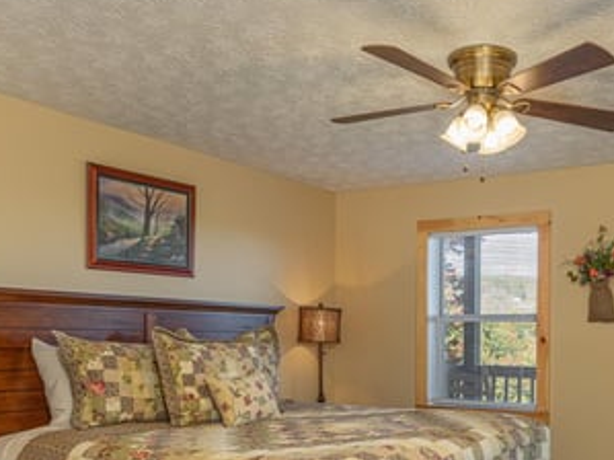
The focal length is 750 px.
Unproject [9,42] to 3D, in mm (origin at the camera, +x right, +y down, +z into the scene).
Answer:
(-1106, -694, 3397)

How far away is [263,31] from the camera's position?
10.1 ft

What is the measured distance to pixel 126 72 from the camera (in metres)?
3.65

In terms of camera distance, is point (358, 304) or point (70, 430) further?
point (358, 304)

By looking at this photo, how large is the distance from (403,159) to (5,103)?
2167 mm

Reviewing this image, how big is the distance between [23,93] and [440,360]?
3079mm

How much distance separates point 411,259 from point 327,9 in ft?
9.91

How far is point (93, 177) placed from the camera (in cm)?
441

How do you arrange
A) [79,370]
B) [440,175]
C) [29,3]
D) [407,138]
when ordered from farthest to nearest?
[440,175], [407,138], [79,370], [29,3]

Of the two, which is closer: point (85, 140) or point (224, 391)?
point (224, 391)

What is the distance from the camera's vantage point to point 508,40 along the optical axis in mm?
2889

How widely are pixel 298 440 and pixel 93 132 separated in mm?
2208

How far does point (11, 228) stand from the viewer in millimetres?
4075

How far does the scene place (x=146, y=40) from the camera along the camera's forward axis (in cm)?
326

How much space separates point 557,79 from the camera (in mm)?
2438

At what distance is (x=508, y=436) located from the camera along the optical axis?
11.1 ft

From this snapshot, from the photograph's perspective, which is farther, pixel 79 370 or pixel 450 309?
pixel 450 309

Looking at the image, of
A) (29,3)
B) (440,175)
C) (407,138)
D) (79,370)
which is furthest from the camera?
(440,175)

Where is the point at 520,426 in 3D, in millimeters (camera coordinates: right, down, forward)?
(1076, 986, 3566)

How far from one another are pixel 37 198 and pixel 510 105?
2.52 metres

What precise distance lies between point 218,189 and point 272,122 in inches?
39.3

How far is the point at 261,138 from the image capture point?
4.58 m

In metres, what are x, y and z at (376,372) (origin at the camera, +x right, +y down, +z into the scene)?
(0.54, 1.09, 5.65)
